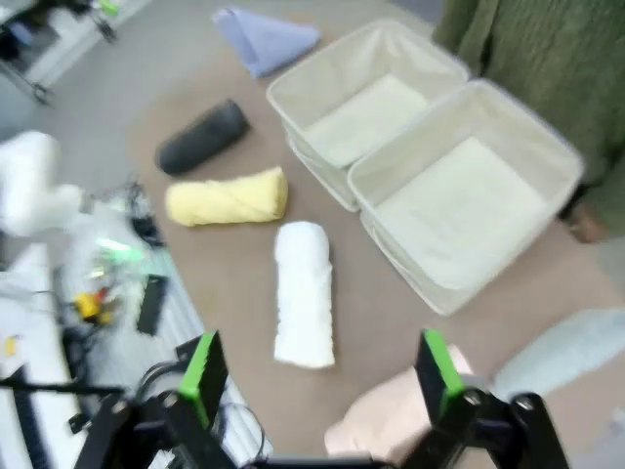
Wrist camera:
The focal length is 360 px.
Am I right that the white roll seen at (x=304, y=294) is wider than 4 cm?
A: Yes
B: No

A

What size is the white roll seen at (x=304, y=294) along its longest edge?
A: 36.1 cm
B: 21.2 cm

B

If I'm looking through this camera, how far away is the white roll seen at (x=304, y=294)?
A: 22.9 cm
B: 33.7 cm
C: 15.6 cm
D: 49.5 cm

D

